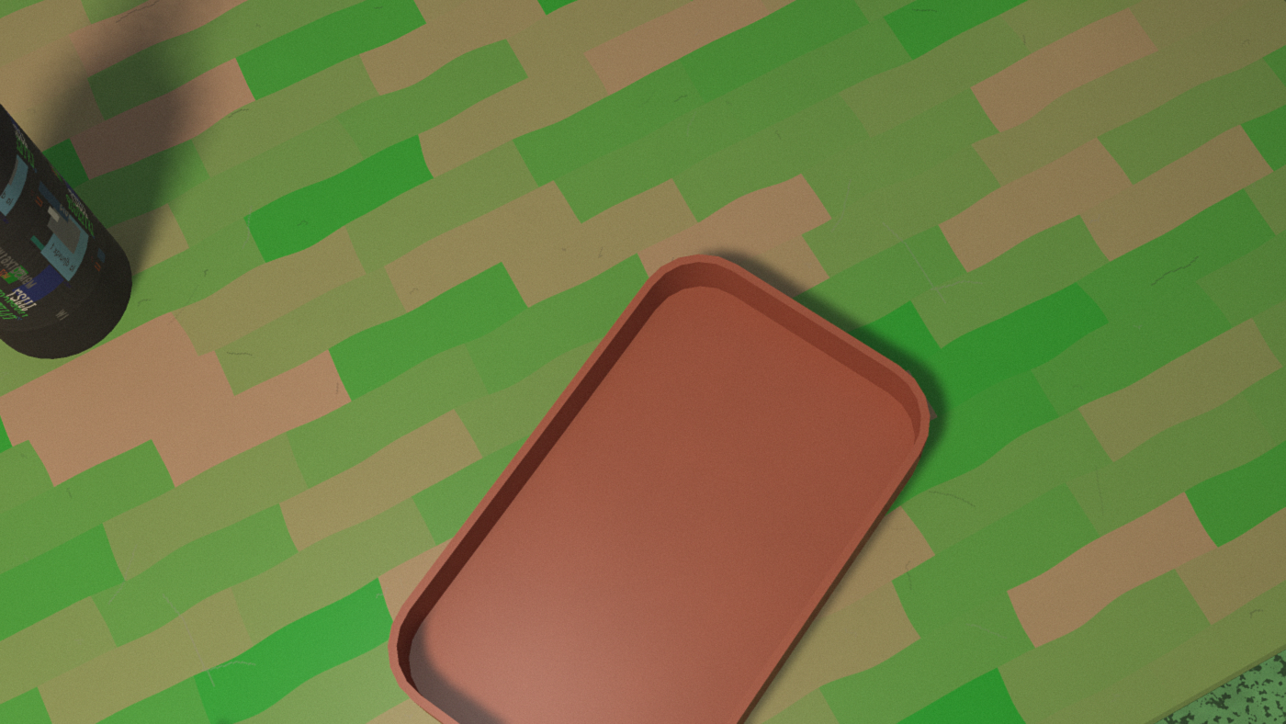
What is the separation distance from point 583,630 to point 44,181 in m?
0.320

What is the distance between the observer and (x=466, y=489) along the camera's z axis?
33.11 inches

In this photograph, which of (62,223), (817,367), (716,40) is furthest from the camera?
(716,40)

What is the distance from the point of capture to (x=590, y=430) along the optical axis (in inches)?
33.24

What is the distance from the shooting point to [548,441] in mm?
830

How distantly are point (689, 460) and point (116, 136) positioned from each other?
0.355 m

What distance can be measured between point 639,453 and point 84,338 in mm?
286

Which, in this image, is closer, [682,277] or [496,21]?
[682,277]

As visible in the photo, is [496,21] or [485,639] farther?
[496,21]

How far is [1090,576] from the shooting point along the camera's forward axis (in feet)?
2.658

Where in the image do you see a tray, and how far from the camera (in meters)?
[667, 516], 0.828 meters

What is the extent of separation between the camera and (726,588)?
32.06 inches

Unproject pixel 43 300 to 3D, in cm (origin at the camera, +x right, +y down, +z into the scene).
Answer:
(-28.4, -2.9, 81.7)

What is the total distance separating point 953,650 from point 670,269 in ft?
0.737

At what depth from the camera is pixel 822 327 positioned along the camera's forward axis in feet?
2.700

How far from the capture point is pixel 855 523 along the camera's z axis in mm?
822

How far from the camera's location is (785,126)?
898mm

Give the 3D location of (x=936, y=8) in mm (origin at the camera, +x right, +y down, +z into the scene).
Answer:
(156, -188, 916)
